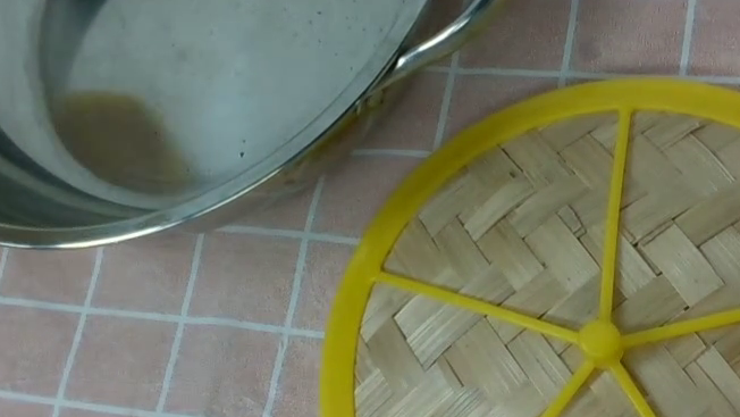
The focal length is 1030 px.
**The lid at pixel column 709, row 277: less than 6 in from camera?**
No

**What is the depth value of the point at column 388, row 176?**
Roughly 437 mm

